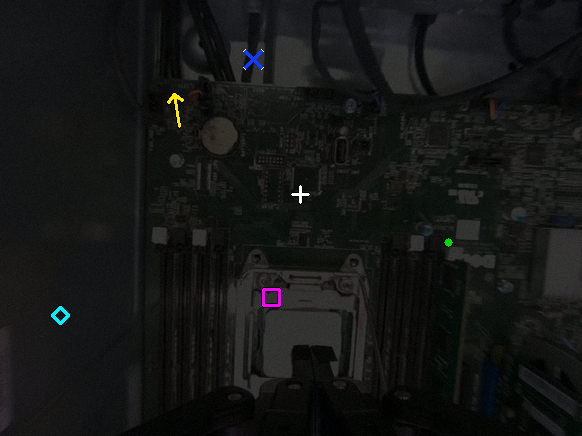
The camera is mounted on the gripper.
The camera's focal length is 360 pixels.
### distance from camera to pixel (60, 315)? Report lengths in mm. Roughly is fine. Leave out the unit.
129

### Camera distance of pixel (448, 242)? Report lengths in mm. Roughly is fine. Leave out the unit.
213

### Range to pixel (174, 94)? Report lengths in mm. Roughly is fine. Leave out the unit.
199

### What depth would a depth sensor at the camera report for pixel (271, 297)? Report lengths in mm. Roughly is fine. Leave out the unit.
204

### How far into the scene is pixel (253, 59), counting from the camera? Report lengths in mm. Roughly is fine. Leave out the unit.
213

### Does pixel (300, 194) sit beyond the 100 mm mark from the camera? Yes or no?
Yes

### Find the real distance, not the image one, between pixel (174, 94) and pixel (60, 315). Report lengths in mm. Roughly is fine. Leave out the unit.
127

